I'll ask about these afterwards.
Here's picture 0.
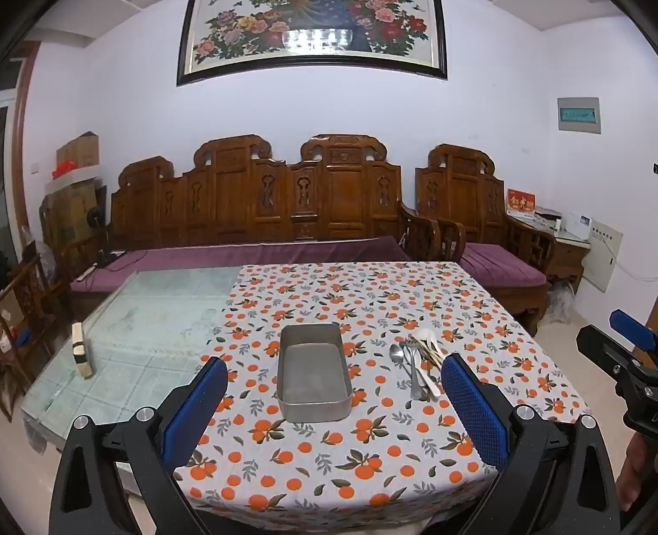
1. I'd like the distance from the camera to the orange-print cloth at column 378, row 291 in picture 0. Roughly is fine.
78 centimetres
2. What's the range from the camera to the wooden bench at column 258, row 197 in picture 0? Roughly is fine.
155 centimetres
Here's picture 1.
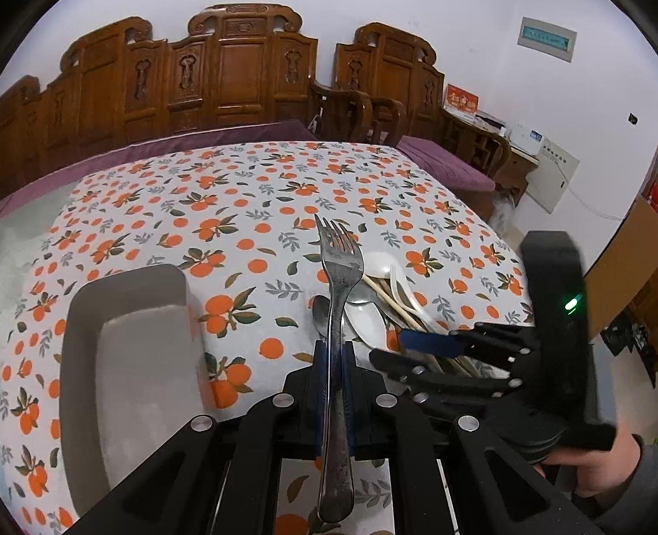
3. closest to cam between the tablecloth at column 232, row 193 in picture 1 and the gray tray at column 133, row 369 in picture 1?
the gray tray
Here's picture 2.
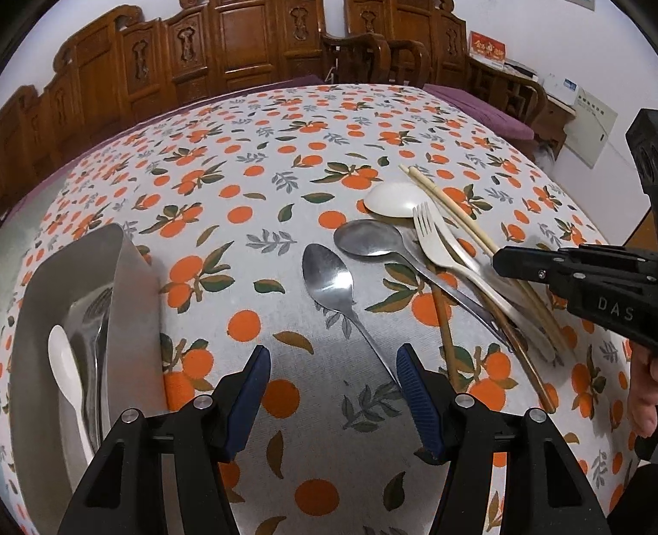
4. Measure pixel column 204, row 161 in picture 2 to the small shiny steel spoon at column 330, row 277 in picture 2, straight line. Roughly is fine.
23 centimetres
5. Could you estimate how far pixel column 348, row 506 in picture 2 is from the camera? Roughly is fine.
9 centimetres
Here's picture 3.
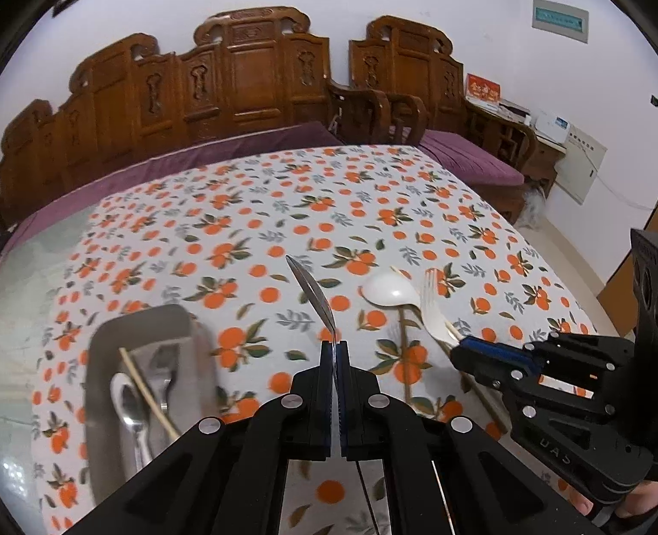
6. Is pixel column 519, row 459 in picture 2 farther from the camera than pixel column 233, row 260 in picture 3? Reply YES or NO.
NO
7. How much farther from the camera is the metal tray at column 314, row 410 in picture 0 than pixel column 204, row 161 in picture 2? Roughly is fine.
9 centimetres
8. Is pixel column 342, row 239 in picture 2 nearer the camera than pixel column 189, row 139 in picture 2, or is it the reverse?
pixel column 342, row 239 in picture 2
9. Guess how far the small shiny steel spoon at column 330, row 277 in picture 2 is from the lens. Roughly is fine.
16 centimetres
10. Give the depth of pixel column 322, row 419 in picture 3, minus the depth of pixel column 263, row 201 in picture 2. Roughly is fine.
-15 centimetres
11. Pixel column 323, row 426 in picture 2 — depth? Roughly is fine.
12 centimetres
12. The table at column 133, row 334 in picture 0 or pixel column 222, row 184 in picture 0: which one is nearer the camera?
the table at column 133, row 334 in picture 0
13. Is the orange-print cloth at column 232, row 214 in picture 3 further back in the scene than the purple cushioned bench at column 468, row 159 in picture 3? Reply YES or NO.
NO
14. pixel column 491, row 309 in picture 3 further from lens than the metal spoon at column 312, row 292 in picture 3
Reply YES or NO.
YES
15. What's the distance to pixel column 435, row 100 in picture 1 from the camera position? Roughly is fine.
128 centimetres
